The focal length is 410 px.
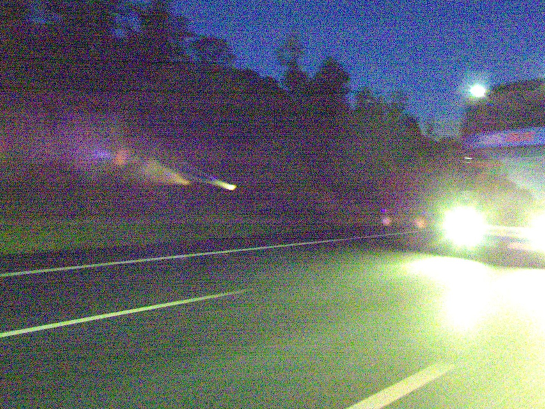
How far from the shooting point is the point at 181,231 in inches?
579

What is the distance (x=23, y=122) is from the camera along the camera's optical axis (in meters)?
19.9

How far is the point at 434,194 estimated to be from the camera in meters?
29.4

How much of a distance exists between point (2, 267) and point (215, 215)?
8.05 meters

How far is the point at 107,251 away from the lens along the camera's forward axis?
10.8 metres

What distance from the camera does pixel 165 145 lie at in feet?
75.6

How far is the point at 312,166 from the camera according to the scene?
27873mm

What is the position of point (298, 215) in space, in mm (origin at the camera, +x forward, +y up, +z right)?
(18329, -477, 1222)

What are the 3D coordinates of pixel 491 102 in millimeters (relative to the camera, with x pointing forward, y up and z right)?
(9840, 2457, 5493)

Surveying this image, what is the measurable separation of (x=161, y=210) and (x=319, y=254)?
29.4 ft

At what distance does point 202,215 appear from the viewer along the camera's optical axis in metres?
15.3

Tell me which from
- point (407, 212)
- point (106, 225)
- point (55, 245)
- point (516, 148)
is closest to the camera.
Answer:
point (516, 148)

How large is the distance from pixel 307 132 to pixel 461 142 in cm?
1847

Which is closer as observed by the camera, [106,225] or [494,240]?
[494,240]

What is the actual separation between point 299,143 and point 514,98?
63.0 ft

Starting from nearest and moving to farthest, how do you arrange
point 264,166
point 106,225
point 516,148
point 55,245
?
1. point 516,148
2. point 55,245
3. point 106,225
4. point 264,166

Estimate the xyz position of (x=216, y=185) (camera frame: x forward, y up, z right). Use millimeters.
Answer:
(19703, 889, -2681)

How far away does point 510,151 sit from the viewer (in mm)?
8813

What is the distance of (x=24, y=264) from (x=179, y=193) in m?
9.82

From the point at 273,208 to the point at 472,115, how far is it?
11338mm

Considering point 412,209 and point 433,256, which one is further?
point 412,209

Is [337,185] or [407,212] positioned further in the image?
[337,185]

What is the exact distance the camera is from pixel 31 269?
8.29m
